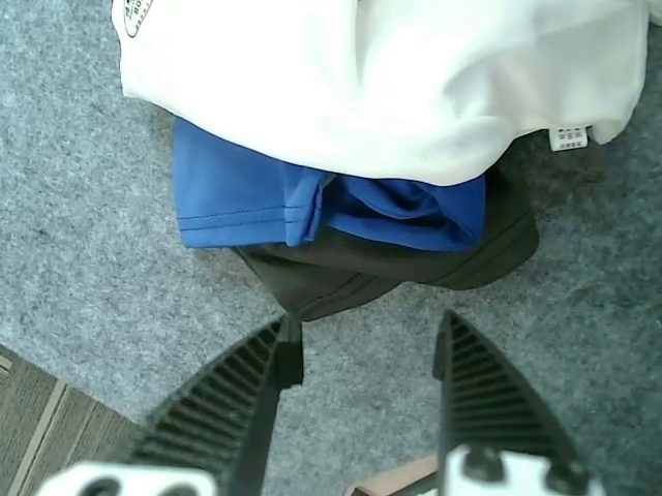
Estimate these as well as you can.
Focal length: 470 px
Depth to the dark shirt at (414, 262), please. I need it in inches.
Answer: Approx. 7.7in.
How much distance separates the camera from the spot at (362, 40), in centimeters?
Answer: Approx. 15.0cm.
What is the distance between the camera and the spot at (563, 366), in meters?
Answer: Approx. 0.236m.
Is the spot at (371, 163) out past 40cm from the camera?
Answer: No.
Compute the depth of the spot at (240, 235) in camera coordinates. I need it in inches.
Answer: Approx. 7.6in.
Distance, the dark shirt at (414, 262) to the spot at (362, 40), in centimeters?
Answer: Approx. 9.0cm.
